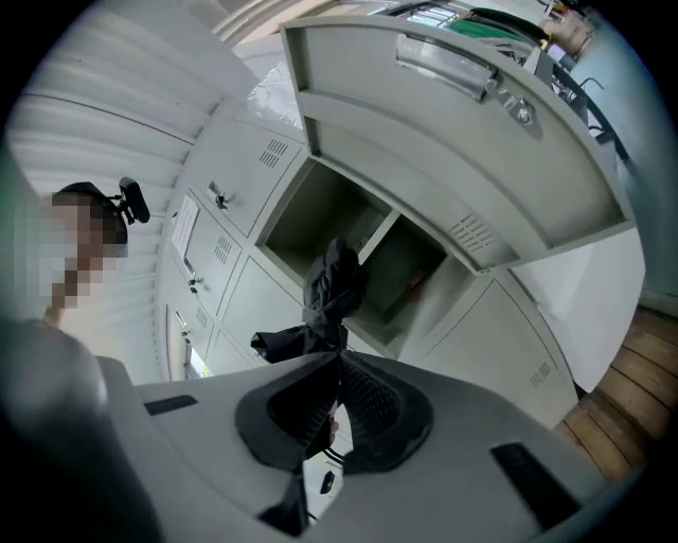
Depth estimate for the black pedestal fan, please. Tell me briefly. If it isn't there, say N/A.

N/A

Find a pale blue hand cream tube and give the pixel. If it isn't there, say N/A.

N/A

Quick one: depth of the umbrella? Answer in a sentence. If it isn't there, say N/A.

From the viewpoint of this photo, the umbrella is 20.4 centimeters away.

So how far away from us is the surface at column 194, row 277 in this picture? Answer in a sentence.

The distance between the lens and the surface at column 194, row 277 is 44.5 centimeters.

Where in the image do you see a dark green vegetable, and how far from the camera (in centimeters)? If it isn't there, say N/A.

N/A

Can you tell how far the surface at column 388, row 265 is from the camera? Answer in a sentence.

The distance from the camera to the surface at column 388, row 265 is 67.0 centimeters.

